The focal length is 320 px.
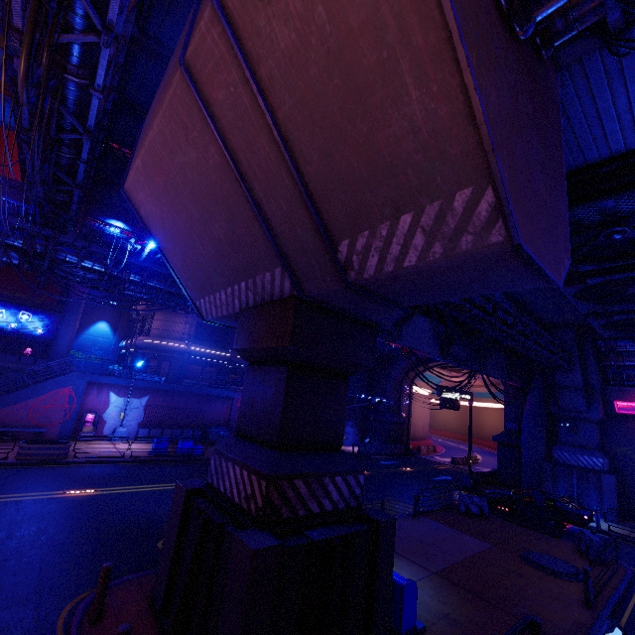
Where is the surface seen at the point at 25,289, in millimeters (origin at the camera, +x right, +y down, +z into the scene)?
(-29479, -2853, 32031)

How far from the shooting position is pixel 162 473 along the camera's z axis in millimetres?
18359

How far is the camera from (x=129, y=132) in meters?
19.0

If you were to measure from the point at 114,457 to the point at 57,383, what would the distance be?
25.5ft

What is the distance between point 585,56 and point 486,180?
5798 mm

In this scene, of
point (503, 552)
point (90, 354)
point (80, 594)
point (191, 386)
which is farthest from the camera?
point (90, 354)

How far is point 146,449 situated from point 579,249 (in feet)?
89.3

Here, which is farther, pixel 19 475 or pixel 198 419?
pixel 198 419

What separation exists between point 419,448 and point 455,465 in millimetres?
5989

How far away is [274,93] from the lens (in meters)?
4.93

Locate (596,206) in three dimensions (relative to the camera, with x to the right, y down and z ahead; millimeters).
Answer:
(8357, -3310, 9500)

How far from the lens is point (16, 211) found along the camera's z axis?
1700 centimetres

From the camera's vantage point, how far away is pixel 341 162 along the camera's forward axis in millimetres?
4797

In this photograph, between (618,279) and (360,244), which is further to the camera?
(618,279)

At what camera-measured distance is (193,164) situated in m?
7.12

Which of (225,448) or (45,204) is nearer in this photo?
(225,448)

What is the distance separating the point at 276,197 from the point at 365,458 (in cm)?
3131

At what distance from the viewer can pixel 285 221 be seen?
6.22m

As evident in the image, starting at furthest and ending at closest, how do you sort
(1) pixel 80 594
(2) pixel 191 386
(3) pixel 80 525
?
1. (2) pixel 191 386
2. (3) pixel 80 525
3. (1) pixel 80 594

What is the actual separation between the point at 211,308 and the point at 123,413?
19.6 meters

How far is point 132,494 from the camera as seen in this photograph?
48.1ft

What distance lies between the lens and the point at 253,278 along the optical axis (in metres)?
7.98

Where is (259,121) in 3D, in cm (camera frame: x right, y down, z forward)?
(-98, -332, 538)
